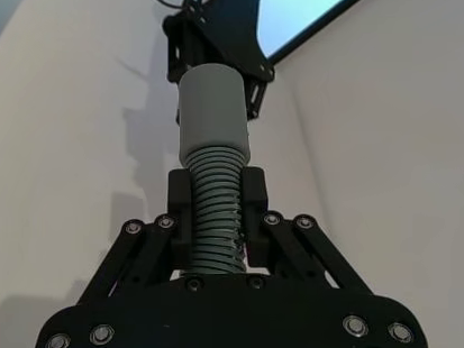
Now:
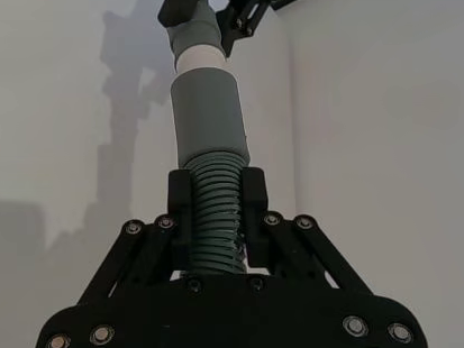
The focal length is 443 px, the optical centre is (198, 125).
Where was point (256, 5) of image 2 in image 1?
[256, 87]
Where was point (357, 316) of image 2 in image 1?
on the gripper
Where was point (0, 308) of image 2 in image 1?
out of view
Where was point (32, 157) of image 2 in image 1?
[82, 257]
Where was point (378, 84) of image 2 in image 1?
[388, 119]
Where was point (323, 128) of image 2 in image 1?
[344, 169]
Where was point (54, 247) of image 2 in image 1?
hidden
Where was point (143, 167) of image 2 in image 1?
hidden
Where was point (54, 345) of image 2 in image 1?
on the gripper
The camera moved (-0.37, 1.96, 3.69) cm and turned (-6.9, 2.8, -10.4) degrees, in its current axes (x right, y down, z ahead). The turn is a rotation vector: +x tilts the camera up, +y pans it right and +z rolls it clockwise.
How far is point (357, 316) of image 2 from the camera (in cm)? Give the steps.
Same point in image 1: it moves with the camera, so can't triangulate
Depth ~ 10.9 cm
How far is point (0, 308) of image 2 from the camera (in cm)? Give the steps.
Same point in image 1: out of view, so can't triangulate
Depth ~ 25.5 cm
